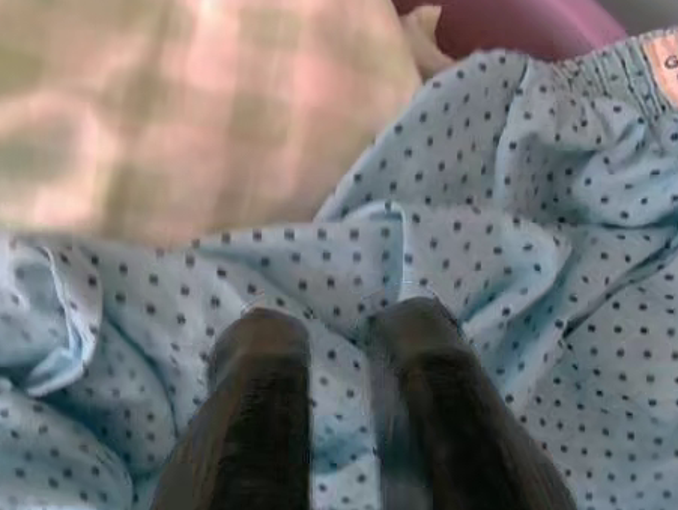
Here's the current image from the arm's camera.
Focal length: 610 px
A string stretched from the spot at x=349, y=158 to the spot at x=113, y=288 would measure 73mm.
The camera is separated from the spot at x=146, y=187 by 149mm.
Of the spot at x=75, y=450 and the spot at x=349, y=158, the shallower in depth is the spot at x=75, y=450.
The spot at x=134, y=506 appears at a camera distance of 148mm.
